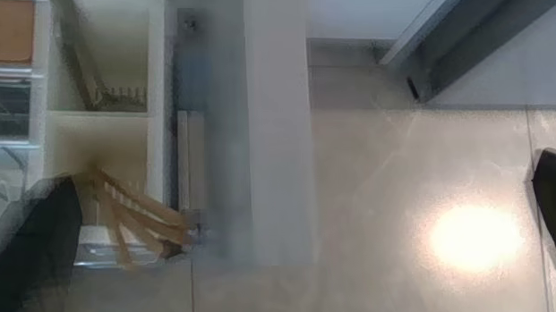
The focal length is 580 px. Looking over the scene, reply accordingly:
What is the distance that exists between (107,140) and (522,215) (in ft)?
2.619

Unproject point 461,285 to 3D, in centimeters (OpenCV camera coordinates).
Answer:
(29.4, 21.1, 92.8)

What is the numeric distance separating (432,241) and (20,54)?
28.98 inches

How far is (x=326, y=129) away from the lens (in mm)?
947

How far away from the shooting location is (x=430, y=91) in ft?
3.058

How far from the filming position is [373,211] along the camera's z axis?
92.7 centimetres

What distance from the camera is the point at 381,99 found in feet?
3.170

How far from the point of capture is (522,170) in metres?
0.991

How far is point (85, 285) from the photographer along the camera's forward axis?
2.713ft

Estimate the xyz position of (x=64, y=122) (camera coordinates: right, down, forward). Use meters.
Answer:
(-0.131, -0.019, 0.355)

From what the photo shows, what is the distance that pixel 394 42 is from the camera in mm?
930

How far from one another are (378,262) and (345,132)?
21.3 cm

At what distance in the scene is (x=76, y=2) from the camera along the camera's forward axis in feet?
1.212

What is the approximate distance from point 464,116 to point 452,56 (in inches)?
6.54

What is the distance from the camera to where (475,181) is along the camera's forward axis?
0.966 m

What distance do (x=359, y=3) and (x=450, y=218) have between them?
0.385 meters

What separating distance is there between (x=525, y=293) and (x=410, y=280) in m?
0.200

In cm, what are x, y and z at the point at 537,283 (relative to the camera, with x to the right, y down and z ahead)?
(42.8, 21.3, 95.1)
